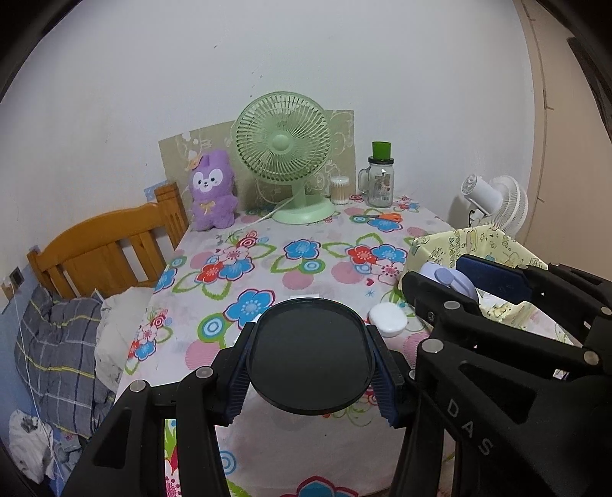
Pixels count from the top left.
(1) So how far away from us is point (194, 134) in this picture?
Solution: ~54.4 cm
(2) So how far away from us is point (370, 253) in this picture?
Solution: ~44.9 cm
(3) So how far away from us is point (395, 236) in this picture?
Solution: ~49.5 cm
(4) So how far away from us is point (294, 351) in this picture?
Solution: ~10.1 cm
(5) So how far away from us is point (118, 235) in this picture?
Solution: ~60.9 cm
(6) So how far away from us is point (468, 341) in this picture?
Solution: ~6.3 cm
